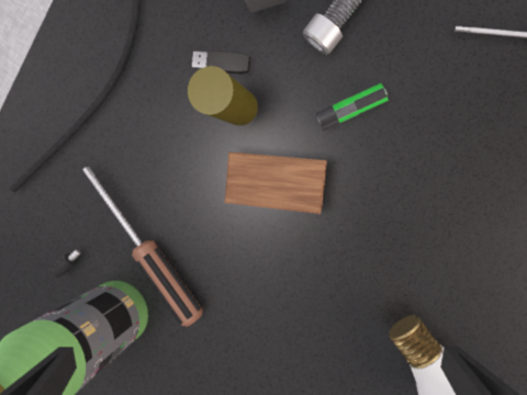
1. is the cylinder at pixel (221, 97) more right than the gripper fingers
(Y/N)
N.
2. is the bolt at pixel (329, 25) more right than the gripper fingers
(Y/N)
Y.
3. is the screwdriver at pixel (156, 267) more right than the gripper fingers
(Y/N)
N.
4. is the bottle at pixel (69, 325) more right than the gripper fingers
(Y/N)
N.
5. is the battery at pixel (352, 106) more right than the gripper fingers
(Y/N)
Y.
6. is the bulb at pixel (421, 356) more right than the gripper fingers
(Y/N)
Y.
